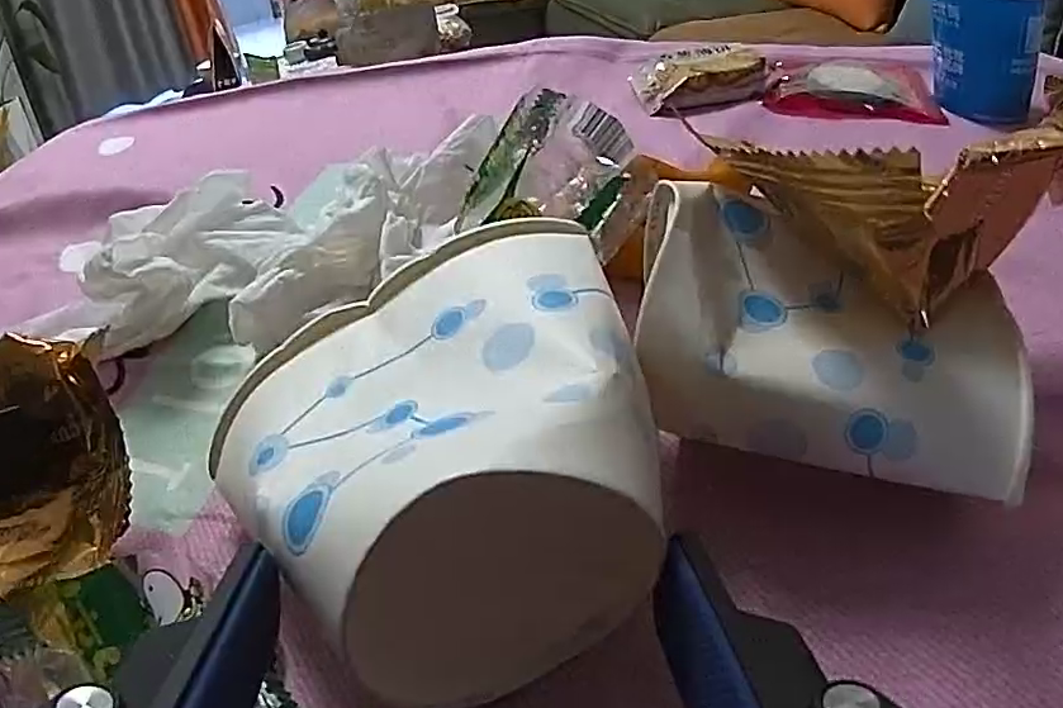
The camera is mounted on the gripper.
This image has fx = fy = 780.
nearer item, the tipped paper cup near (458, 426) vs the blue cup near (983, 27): The tipped paper cup.
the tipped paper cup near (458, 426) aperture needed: 5.8 centimeters.
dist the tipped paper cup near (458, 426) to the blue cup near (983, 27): 30.0 centimeters.
